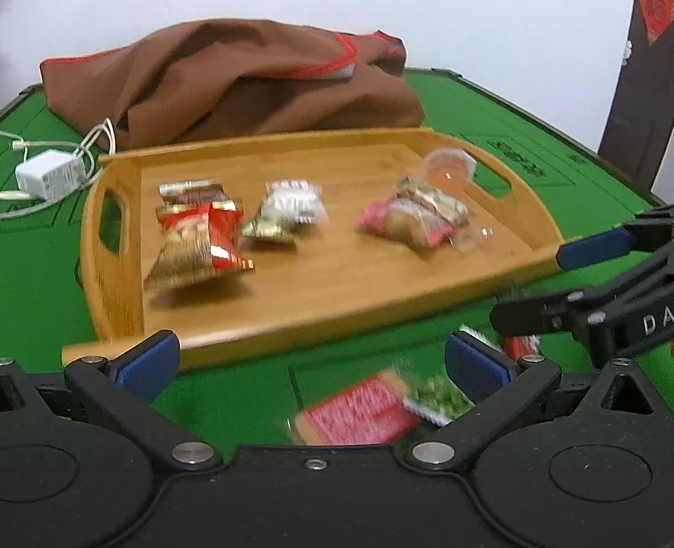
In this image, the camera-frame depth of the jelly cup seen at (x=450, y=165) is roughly 0.36 m.
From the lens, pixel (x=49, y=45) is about 0.60 m away.
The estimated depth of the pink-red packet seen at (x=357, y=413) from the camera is 0.20 m.
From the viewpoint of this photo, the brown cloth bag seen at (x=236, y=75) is 0.34 m away.
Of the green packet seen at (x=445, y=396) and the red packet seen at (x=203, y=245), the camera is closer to the green packet.
